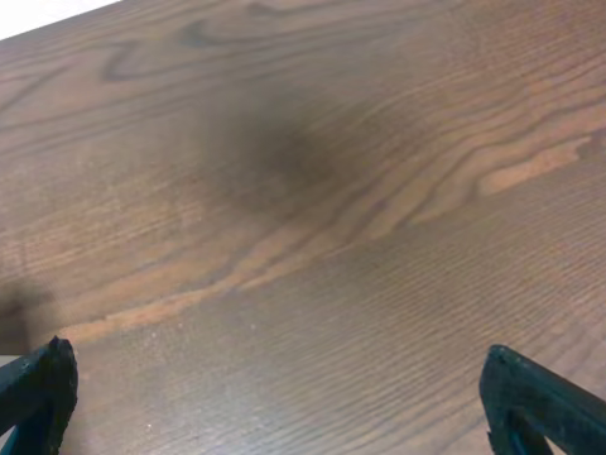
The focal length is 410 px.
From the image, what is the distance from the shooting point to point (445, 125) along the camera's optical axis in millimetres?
389

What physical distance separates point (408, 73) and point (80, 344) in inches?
15.15

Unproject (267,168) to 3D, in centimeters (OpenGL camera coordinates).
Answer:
(-3.3, 5.3, -37.2)

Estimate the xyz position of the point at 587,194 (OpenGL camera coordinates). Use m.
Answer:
(0.247, 0.029, -0.369)

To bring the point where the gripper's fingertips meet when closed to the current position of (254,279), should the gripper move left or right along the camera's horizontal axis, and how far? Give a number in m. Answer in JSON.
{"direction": "left", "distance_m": 0.035}

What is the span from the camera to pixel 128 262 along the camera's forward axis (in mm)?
343

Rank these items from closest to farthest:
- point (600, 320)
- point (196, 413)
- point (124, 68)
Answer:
point (196, 413)
point (600, 320)
point (124, 68)

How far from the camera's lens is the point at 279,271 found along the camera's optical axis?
1.124 ft

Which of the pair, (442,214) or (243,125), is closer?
(442,214)

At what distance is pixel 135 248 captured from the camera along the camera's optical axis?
347 mm

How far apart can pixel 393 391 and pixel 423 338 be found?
4.7 cm

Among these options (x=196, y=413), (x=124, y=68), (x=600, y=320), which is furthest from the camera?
(x=124, y=68)

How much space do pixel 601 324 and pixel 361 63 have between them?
0.31 metres

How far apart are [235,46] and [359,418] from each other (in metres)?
0.36

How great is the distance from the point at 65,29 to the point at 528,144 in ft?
1.58

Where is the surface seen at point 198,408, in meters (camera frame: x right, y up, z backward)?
(-0.080, -0.138, -0.308)

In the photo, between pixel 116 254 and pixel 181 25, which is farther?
pixel 181 25

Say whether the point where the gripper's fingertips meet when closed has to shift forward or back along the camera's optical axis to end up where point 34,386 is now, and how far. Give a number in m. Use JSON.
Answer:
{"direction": "back", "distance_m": 0.018}

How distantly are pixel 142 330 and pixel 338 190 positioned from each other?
0.670 feet

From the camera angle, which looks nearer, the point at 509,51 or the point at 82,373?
the point at 82,373

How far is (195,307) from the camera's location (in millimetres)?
332

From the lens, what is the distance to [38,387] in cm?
7.8

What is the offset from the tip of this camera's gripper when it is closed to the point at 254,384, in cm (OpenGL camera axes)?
(-3.2, -8.7, -21.9)

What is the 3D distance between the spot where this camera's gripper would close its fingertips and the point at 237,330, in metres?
0.24

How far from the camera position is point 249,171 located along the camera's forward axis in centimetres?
37.1

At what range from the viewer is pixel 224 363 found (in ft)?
1.05

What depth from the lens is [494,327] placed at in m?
0.33
